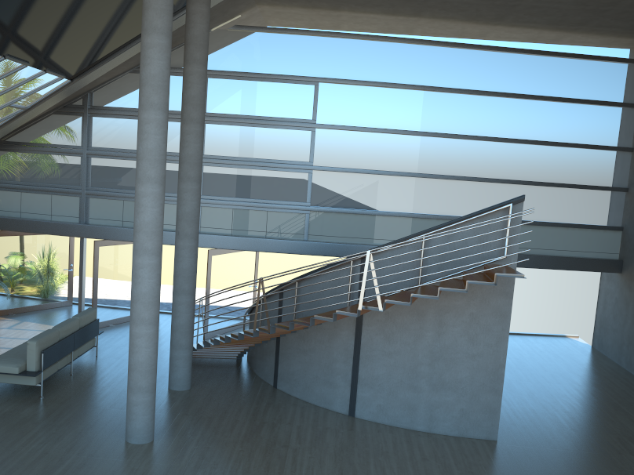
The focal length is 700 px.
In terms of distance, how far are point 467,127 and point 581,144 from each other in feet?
8.64

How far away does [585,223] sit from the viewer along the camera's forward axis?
16030 millimetres

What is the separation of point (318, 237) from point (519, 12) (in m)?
6.06

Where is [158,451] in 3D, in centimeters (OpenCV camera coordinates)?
(-207, 280, 892)

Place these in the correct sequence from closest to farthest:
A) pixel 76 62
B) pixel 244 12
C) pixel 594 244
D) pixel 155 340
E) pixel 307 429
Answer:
pixel 155 340, pixel 307 429, pixel 76 62, pixel 244 12, pixel 594 244

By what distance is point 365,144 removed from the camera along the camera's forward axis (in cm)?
1515

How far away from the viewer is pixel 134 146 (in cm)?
1517

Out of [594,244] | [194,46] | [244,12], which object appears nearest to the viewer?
[194,46]

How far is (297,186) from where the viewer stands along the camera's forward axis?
49.7ft

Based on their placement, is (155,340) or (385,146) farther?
(385,146)

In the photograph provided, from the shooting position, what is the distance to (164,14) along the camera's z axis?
8.66 m

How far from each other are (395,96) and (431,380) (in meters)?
7.03

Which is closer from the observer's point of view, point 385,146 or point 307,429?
point 307,429

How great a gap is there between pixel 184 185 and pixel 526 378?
25.4 ft

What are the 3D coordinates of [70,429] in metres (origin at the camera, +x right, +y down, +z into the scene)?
(-3.41, 2.65, 9.44)

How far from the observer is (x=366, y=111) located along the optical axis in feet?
49.5

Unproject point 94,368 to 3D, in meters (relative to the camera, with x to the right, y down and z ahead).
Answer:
(-3.98, 2.35, 12.27)

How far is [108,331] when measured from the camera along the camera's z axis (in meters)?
15.1

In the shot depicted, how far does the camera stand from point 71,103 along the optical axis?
50.1ft

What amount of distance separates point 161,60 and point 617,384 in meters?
10.8

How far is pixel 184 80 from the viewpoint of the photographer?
36.2 feet

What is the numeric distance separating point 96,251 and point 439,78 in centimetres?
829

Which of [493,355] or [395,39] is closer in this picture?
[493,355]
